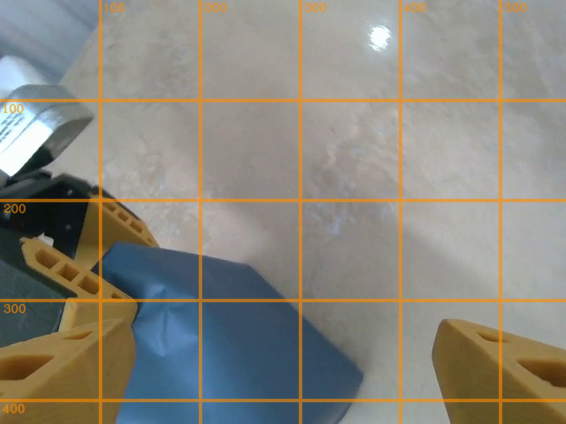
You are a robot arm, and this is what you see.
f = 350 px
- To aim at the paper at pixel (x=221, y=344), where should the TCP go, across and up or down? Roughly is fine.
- Left 31 mm, then down 66 mm.
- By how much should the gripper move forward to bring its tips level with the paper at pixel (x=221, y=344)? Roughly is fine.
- 56 mm.
